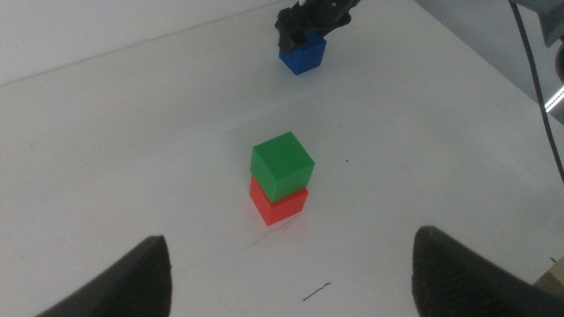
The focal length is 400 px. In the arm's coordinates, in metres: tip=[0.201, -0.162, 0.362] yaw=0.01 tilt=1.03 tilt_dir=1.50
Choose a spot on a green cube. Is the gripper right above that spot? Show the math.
Green cube: at (283, 164)
Going straight down, the gripper lands: below the picture
Offset right in the picture ≈ 0.025 m
Offset up in the picture ≈ 0.208 m
Picture right, in the arm's axes = (cos(yaw), sin(yaw)) = (cos(0.01), sin(0.01)) = (1.000, 0.010)
Picture up, in the arm's axes = (-sin(yaw), cos(yaw)) = (-0.010, 1.000)
Move = offset right * picture right + offset up * picture up = 0.025 * (1.000, 0.010) + 0.208 * (-0.010, 1.000) = (0.023, 0.208) m
Target = tip + move = (0.201, -0.162) + (0.023, 0.208) = (0.224, 0.046) m
Length of the move = sqrt(0.023^2 + 0.208^2) = 0.209 m
Lined up (within 0.02 m)? 0.209 >= 0.02, so no
